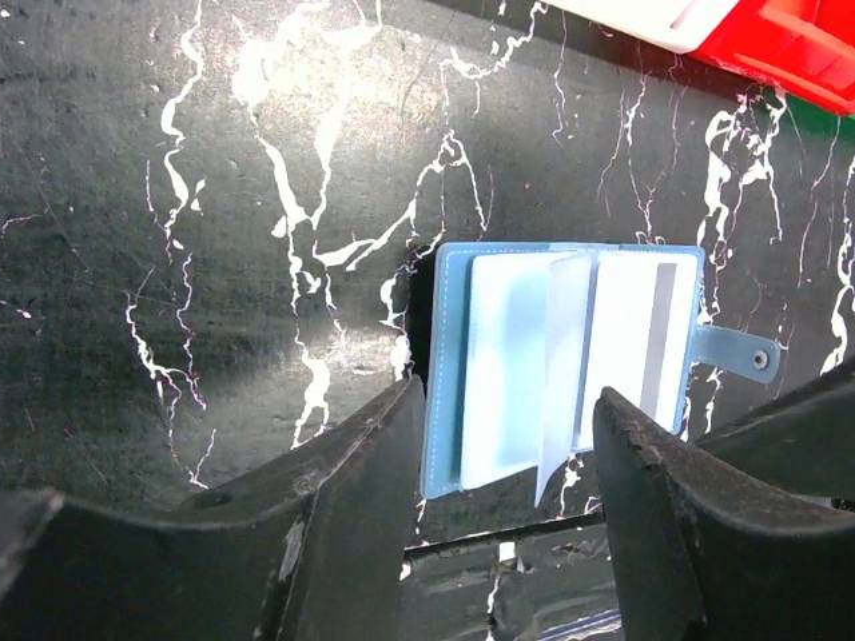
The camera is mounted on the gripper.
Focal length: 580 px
Which half of the photo could you skip when looking for the part of the red bin at 832,50, right or left?

left

Swinging the camera left or right would put the card holder at 564,317 farther from the centre of view. Which is it?

left

Which direction of camera yaw, left or right, would bring the card holder at 564,317 closer to the middle of the image?

right

